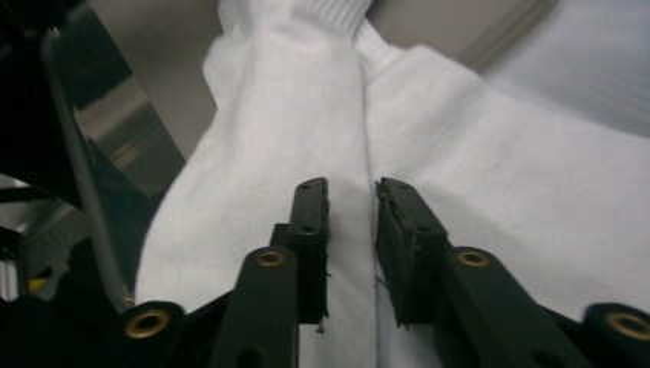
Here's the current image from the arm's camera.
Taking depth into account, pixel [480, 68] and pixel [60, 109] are 0.242 m apart.
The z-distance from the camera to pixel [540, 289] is 0.090 m.
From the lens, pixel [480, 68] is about 0.130 m away.
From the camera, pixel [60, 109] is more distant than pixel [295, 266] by 0.145 m.
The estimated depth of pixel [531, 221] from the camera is 0.099 m.
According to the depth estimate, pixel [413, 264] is 0.070 m from the camera.
